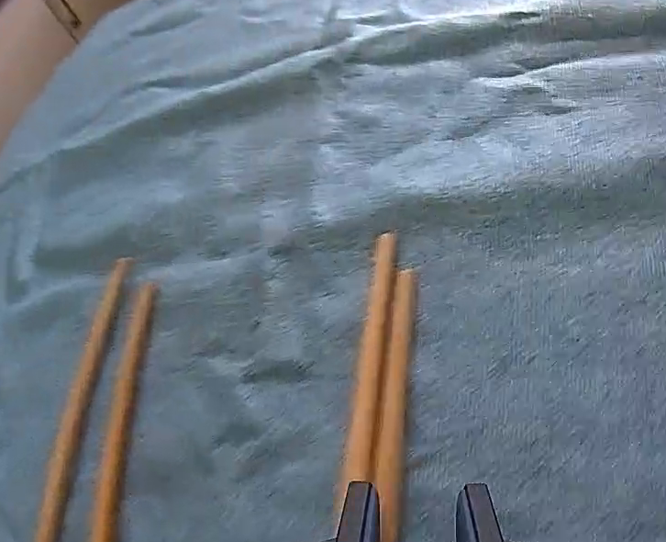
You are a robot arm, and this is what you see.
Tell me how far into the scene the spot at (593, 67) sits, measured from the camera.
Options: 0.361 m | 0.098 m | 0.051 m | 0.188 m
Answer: 0.188 m
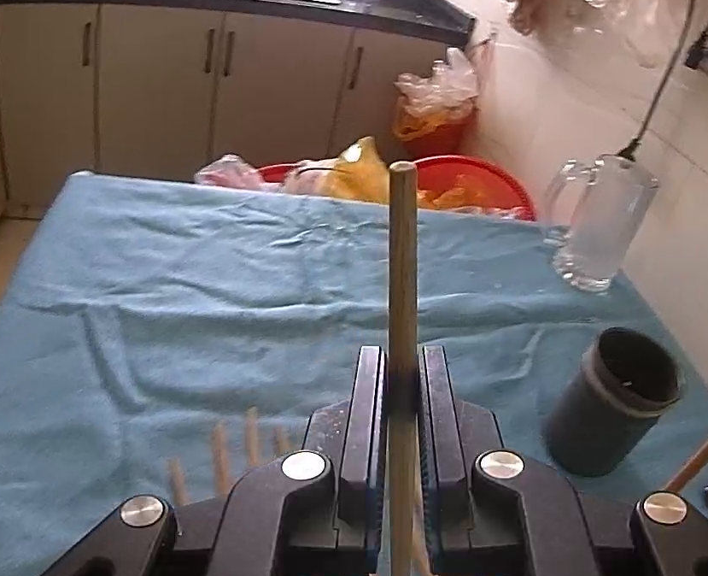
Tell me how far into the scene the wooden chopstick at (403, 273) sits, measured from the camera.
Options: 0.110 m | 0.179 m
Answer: 0.110 m
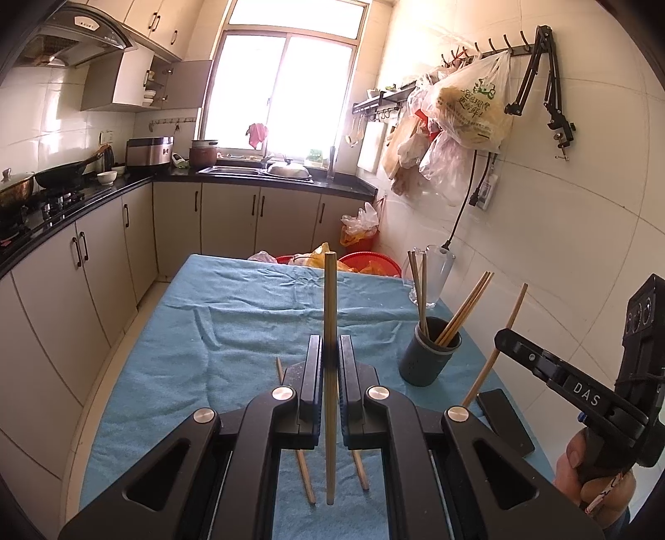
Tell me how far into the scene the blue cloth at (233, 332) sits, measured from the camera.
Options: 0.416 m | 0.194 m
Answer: 0.416 m
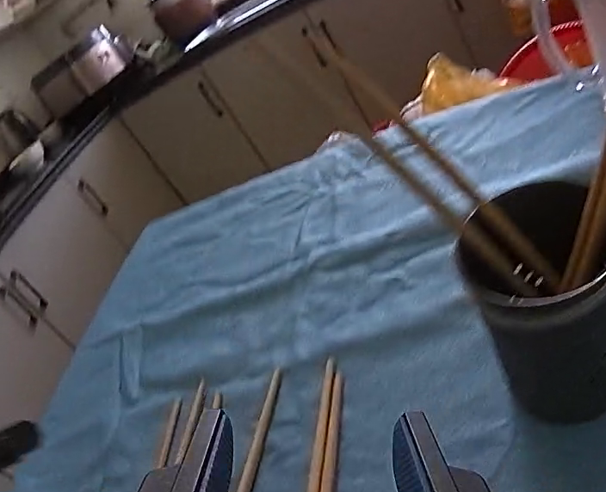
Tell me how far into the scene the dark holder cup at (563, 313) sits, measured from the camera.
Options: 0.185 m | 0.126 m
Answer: 0.185 m
